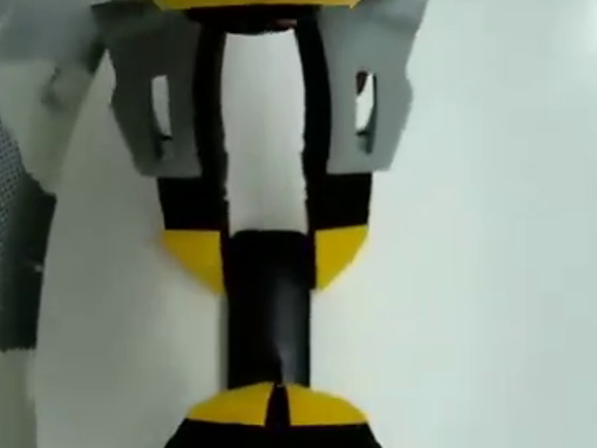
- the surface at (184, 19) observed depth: 7.9 cm.
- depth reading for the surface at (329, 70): 9.3 cm.
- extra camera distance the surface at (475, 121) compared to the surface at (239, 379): 6.5 cm.
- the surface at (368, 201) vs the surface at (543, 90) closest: The surface at (368, 201).
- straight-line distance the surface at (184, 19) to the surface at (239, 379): 14.0 cm.
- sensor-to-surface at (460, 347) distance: 17.0 cm.
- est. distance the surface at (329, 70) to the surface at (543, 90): 25.1 cm.
